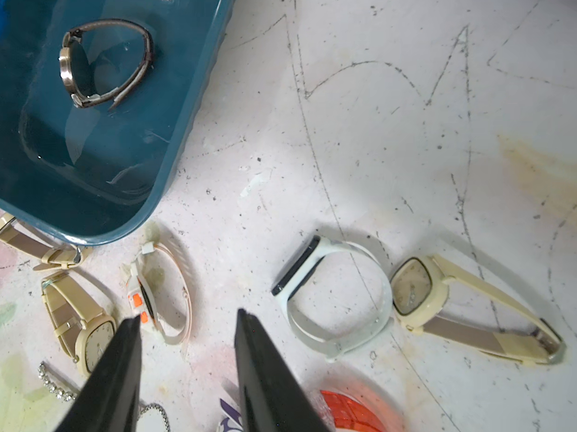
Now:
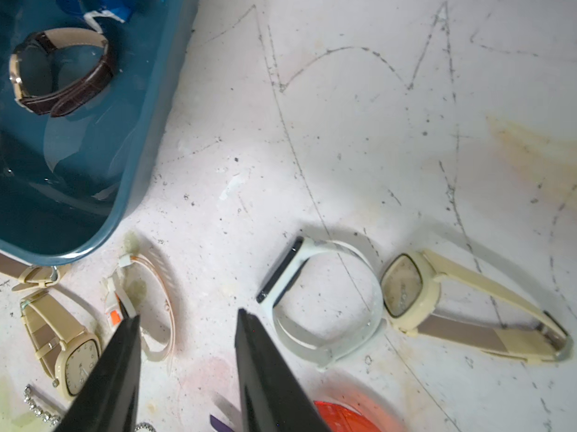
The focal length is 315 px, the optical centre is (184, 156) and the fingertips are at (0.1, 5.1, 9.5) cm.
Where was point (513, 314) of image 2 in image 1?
[511, 319]
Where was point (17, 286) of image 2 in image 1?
[38, 266]
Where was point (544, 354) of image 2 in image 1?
[538, 358]
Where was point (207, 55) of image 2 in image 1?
[237, 58]
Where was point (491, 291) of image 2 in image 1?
[494, 296]
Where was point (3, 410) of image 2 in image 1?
[15, 385]
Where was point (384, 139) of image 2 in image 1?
[400, 150]
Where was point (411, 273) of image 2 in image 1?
[420, 275]
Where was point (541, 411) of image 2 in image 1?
[531, 411]
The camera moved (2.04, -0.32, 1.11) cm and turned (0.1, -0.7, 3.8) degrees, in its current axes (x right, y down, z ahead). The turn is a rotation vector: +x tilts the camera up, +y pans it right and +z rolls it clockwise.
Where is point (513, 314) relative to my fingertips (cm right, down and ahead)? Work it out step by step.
Same point in image 1: (511, 319)
Lens distortion: small, but non-square pixels can throw off triangulation
Depth ≈ 17.0 cm
Right of the camera ≈ 17.8 cm
Down from the camera ≈ 8.0 cm
From the fingertips = (right, down, depth) − fingertips = (17.8, 8.0, 17.0) − (0.1, 5.1, 9.5) = (17.7, 2.9, 7.5) cm
Is that point where the fingertips would close? no
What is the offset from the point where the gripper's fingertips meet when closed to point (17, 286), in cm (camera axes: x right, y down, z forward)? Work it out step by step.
Same point in image 1: (38, 266)
Lens distortion: small
Without the rotation = (38, 266) rotated by (-0.1, 0.7, -3.8) degrees = (50, 275)
Parallax in x = 50 − 17 = 33 px
Pixels from centre = 50 − 184 = -134 px
Depth = (focal length × move right − pixels from centre × move ahead) / parallax = (315 × 2.04 − (-134) × 1.11) / 33 = (642.6 − (-148.74)) / 33 = 791.34 / 33 = 24.0 cm
Right of the camera ≈ -12.9 cm
Down from the camera ≈ 9.3 cm
From the fingertips = (right, down, depth) − fingertips = (-12.9, 9.3, 24.0) − (0.1, 5.1, 9.5) = (-13.0, 4.2, 14.5) cm
Is that point where the fingertips would close? no
